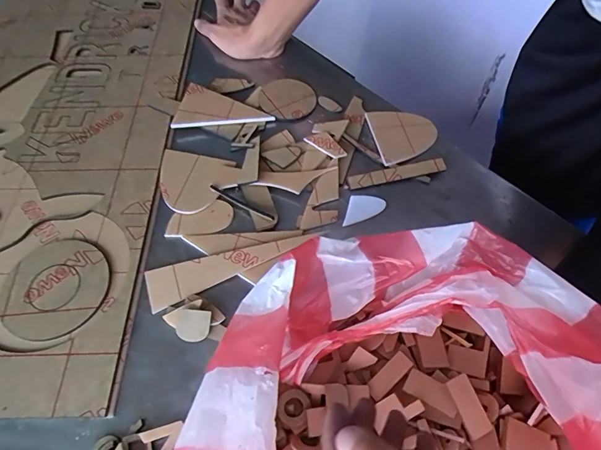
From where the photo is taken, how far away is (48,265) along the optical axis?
0.375 metres

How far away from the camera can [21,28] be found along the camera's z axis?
23.24 inches

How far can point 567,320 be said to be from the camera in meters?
0.257

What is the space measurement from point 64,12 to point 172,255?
1.587 feet

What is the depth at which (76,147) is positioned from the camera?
45.4 cm

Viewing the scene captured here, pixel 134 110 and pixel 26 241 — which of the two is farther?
pixel 134 110

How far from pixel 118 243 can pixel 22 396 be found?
147mm

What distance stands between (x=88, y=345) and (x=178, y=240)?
0.120 metres

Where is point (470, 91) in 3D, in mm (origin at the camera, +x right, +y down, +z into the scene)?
(532, -418, 1239)

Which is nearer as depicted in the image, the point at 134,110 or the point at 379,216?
the point at 379,216

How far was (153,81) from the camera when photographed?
513 mm

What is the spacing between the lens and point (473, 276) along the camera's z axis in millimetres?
288

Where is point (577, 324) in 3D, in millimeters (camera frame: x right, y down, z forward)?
(178, 64, 254)

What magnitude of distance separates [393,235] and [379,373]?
0.355 ft

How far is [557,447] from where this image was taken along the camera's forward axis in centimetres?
28.6

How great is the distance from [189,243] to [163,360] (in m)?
0.112

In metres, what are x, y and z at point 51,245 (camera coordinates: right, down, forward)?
(-0.245, 0.020, 0.389)

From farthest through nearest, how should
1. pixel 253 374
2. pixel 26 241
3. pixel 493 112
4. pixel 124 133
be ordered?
pixel 493 112, pixel 124 133, pixel 26 241, pixel 253 374

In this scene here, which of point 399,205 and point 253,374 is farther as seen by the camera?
point 399,205

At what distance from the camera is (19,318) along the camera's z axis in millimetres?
350

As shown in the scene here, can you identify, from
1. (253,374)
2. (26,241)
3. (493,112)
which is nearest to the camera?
(253,374)

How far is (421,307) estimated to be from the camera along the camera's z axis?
11.18 inches

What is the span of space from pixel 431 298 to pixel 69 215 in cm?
35.9
